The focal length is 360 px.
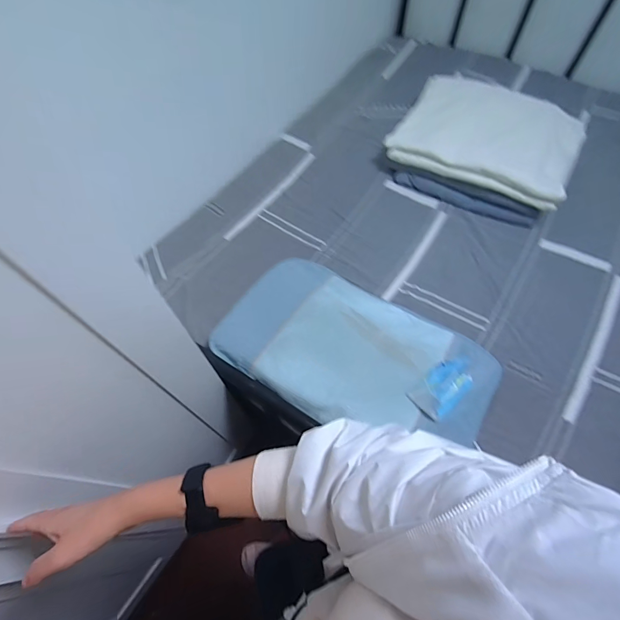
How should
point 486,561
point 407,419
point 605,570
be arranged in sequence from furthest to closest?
point 407,419 → point 486,561 → point 605,570

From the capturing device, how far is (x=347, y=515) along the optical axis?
299 millimetres

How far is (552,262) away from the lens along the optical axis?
120.0 cm

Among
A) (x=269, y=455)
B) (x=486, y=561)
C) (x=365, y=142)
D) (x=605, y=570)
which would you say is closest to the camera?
(x=605, y=570)

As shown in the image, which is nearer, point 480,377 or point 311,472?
point 311,472

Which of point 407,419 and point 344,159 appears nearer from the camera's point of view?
point 407,419

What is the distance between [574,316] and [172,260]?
1.292 m

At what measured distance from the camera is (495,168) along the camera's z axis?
1281 mm

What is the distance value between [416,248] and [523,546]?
116.1 centimetres

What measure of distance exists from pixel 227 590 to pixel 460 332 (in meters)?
1.217

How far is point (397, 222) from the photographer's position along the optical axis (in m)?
1.325

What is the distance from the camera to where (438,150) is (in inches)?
54.05

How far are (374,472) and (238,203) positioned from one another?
1.213 meters

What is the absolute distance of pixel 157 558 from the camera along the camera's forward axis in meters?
1.206

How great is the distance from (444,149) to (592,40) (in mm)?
1129

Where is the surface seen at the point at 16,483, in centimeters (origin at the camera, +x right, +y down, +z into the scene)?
(-44.6, 26.4, 54.1)

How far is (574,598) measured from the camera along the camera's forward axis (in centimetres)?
16.1

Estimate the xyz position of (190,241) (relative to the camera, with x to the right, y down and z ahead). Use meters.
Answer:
(-0.412, -0.236, 1.228)

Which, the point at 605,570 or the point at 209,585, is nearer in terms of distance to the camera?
the point at 605,570

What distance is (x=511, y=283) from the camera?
1.169 m

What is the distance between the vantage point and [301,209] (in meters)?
1.356

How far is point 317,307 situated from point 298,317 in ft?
0.247

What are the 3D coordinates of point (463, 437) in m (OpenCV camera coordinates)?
(0.377, 0.314, 0.873)
